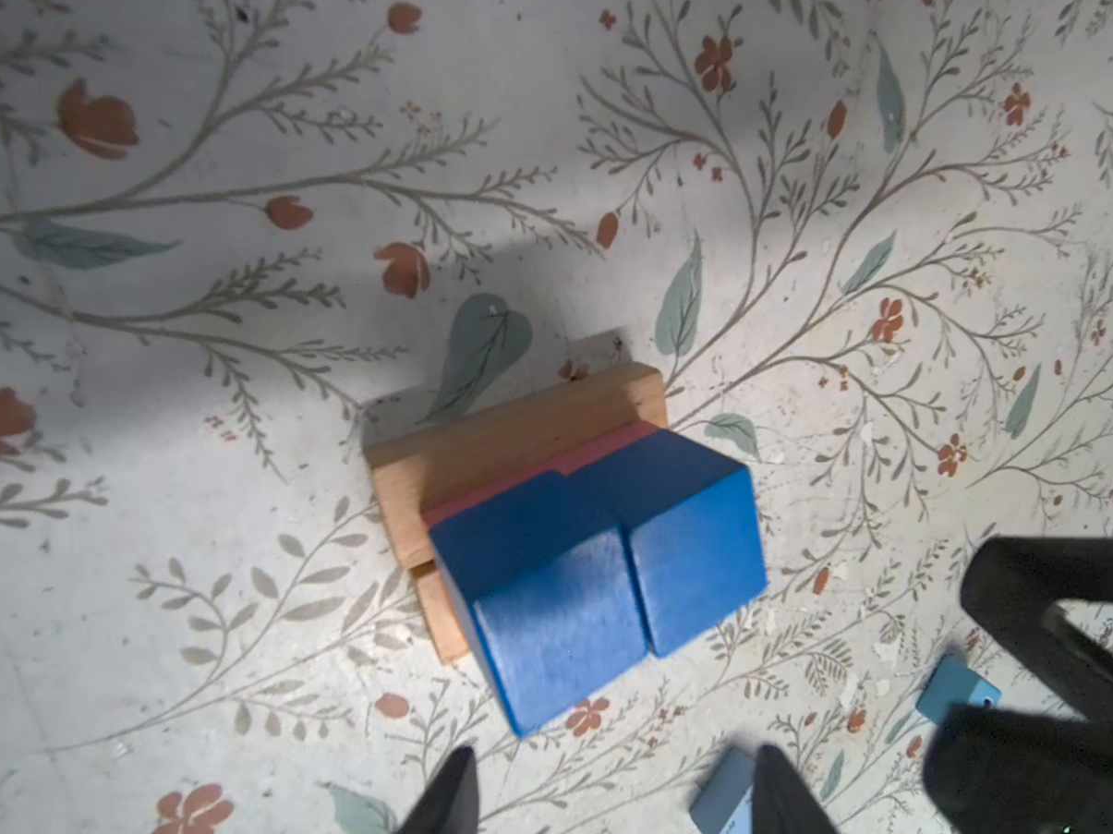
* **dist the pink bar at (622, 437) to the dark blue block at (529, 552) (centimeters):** 5.0
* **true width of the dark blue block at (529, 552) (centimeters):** 3.0
